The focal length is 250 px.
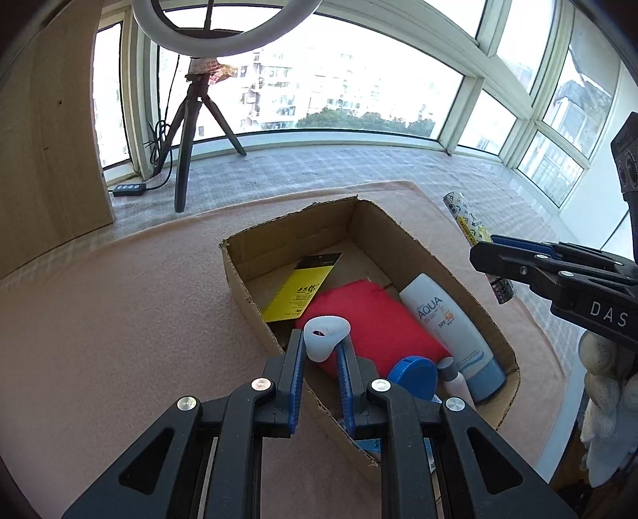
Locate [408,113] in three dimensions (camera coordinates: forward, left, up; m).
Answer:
(0.589, -0.265, 0.474)

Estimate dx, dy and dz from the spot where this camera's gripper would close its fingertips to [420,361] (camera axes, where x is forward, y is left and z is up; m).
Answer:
(0.024, -0.071, -0.027)

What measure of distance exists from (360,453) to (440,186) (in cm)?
56.6

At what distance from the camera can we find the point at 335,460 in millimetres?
155

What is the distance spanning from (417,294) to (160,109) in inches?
19.17

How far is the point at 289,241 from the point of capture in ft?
0.81

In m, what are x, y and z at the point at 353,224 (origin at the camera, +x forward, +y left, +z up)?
(0.291, -0.040, 0.058)

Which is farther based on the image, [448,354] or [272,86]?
[272,86]

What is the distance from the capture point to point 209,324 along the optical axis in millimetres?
209

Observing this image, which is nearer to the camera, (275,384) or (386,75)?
(275,384)

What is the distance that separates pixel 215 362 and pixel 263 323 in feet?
0.26

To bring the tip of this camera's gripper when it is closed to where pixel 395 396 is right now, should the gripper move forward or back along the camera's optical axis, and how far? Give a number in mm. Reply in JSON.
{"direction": "back", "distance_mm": 60}

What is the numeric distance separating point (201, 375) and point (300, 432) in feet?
0.31

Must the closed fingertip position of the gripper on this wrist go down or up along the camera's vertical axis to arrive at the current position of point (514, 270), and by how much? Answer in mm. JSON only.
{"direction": "up", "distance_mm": 36}

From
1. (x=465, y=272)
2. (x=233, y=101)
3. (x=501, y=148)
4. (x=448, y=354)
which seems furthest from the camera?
(x=501, y=148)

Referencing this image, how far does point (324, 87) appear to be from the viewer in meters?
0.44

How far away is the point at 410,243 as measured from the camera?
0.24m

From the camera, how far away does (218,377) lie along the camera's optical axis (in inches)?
7.16

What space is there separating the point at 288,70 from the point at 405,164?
0.35 metres

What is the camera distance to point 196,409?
0.199ft

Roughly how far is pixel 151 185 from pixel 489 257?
0.45 meters

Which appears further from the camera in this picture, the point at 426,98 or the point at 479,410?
the point at 426,98

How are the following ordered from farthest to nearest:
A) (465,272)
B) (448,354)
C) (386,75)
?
(386,75) > (465,272) > (448,354)

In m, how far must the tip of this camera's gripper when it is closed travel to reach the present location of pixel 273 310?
0.09

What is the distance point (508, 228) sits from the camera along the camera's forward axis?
47.6cm

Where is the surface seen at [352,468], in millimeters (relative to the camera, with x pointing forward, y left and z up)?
(151, -26, -158)

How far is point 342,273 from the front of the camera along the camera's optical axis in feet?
0.89
